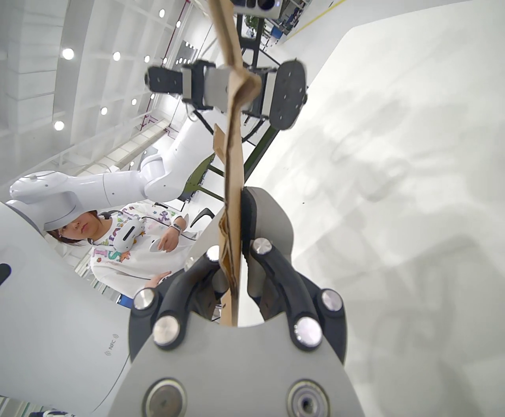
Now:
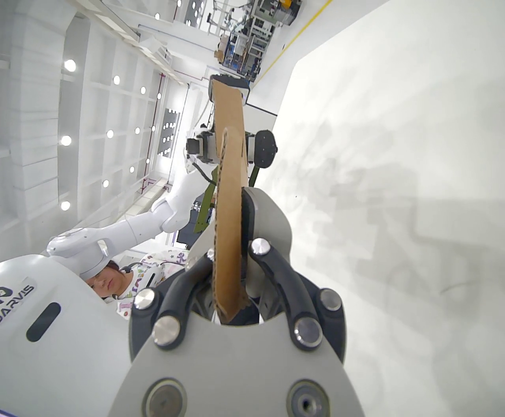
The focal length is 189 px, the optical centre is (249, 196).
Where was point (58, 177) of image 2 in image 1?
[55, 93]
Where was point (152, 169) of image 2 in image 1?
[155, 106]
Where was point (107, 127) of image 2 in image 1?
[115, 48]
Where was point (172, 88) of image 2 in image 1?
[194, 18]
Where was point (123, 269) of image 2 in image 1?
[102, 214]
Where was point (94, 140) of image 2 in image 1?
[99, 59]
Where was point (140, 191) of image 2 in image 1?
[139, 128]
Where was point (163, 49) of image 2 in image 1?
out of view
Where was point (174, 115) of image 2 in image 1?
[191, 51]
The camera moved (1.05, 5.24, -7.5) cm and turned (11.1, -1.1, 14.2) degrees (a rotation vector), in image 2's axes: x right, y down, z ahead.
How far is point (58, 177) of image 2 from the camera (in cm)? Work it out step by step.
Match in image 1: (55, 93)
Lens distortion: too large to triangulate
Estimated depth: about 402.4 cm
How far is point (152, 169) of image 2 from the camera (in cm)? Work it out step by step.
Match in image 1: (155, 106)
Lens distortion: small
Without the rotation = (155, 106) rotated by (-11.1, 1.1, -14.2) degrees = (151, 171)
Shift in y = 171 - 169 = 2 px, too small to triangulate
Estimated depth: about 637.3 cm
